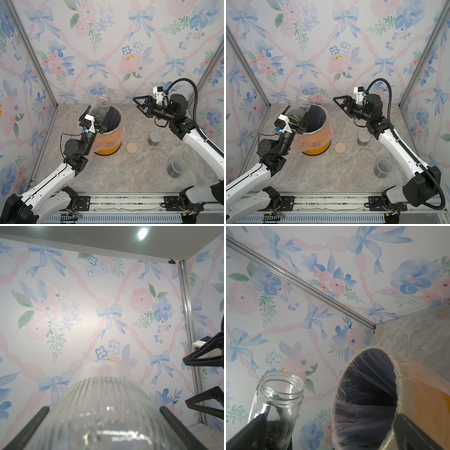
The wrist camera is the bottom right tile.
- gripper translation to the tea leaves at x=277, y=429 (centimetres; positive means right and down and forward): [-8.5, 10.6, 6.3]
